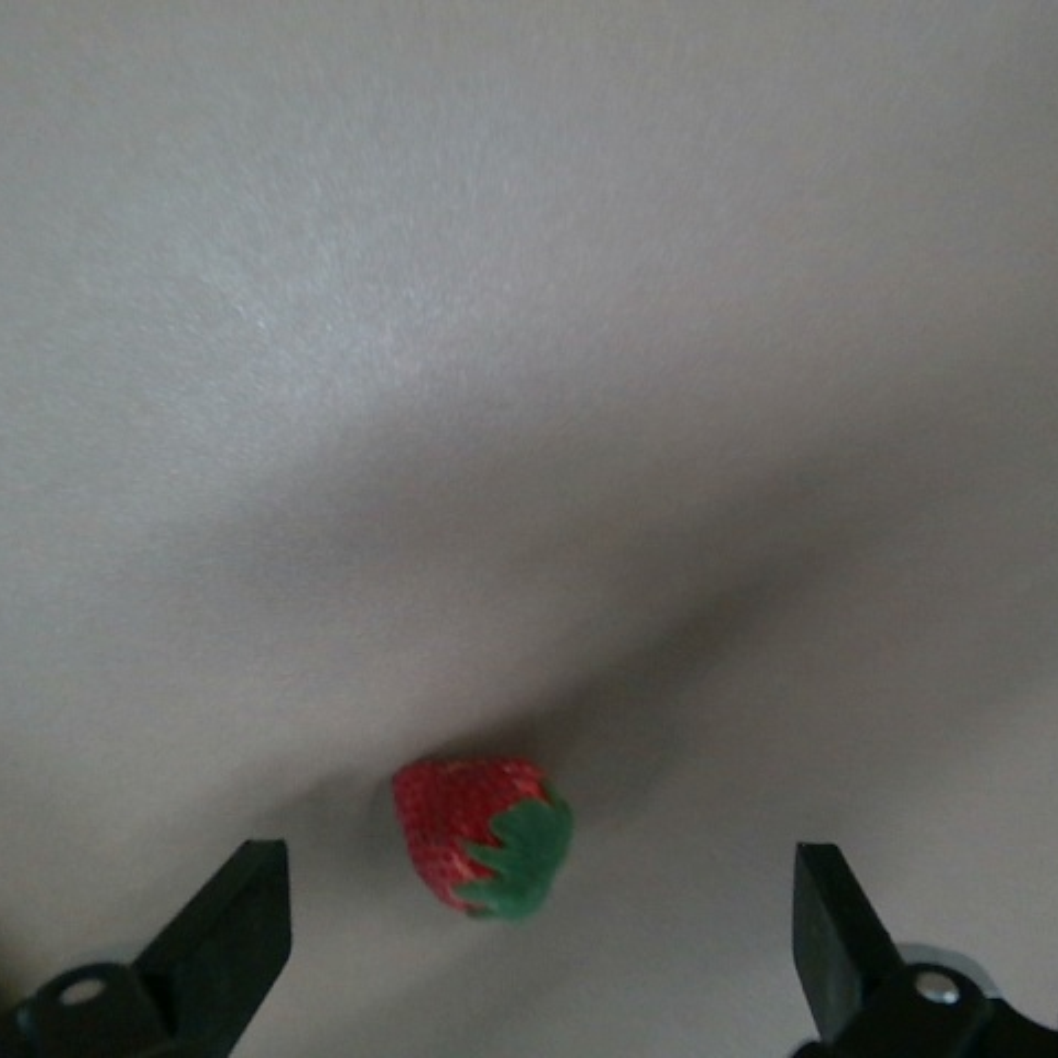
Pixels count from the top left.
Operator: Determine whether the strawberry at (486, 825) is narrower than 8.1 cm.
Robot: Yes.
